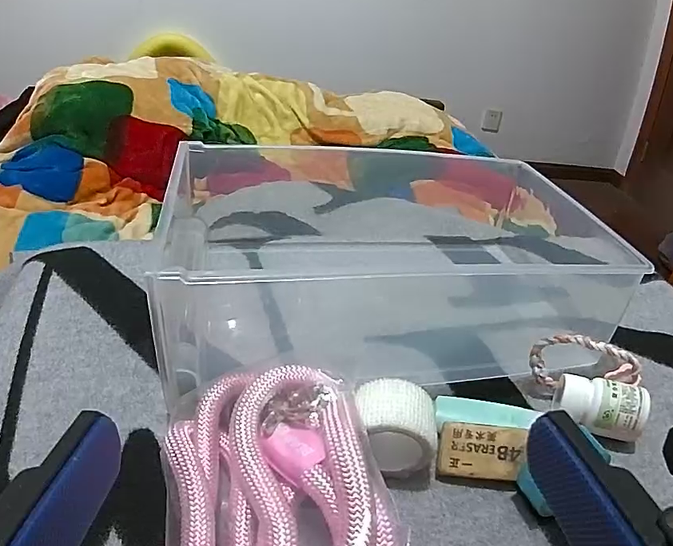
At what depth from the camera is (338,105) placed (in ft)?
2.930

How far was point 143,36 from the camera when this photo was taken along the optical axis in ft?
4.777

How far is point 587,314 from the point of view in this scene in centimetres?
24.2

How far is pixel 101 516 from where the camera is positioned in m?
0.160

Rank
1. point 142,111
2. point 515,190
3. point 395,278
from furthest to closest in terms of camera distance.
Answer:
1. point 142,111
2. point 515,190
3. point 395,278

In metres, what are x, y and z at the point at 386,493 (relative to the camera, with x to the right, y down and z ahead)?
(0.016, 0.071, 0.146)

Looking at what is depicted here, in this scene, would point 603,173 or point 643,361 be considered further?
point 603,173

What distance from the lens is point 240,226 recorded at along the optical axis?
13.54 inches

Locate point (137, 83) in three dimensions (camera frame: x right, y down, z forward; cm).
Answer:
(-31.6, -30.4, 69.7)

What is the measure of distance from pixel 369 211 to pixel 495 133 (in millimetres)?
1906

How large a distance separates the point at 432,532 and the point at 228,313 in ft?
0.397

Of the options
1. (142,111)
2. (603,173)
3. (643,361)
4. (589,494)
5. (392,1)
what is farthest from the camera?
(603,173)

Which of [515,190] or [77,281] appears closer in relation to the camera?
[77,281]

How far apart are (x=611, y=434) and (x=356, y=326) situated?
0.144 m

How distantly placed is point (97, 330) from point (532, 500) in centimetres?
23.9

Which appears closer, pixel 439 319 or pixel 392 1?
pixel 439 319

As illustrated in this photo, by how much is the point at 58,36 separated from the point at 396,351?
1.722 meters

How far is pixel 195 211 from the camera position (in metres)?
0.329

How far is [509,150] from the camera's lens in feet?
6.937

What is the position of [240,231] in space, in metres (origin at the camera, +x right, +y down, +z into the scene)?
(-0.068, -0.030, 0.346)

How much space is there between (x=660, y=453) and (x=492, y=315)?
0.421ft

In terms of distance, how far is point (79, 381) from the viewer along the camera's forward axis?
0.715 ft

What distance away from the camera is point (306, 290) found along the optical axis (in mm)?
194
